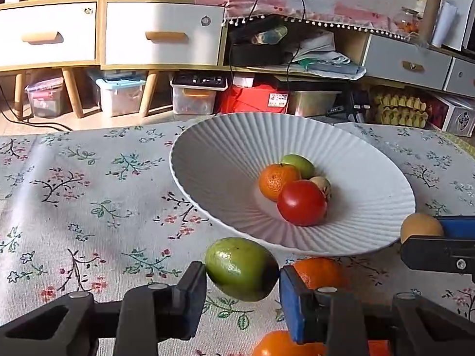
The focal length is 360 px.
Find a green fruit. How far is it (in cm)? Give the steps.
Position in the image: (240, 269)
Edges: (227, 295), (253, 241)
Span in pixels = sqrt((253 - 227)^2 + (295 - 241)^2) = 60 px
Actual span: about 2.4 cm
Depth = focal length * actual span / span in pixels = 360 * 2.4 / 60 = 14.4 cm
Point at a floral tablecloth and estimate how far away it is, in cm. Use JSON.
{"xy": [9, 206], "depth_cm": 25.5}
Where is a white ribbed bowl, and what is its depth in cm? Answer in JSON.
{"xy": [369, 167], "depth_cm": 33.4}
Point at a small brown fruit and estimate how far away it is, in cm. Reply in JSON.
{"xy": [421, 226], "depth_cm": 17.5}
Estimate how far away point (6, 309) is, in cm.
18.2
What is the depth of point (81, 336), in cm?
7.6
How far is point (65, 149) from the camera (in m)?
0.336
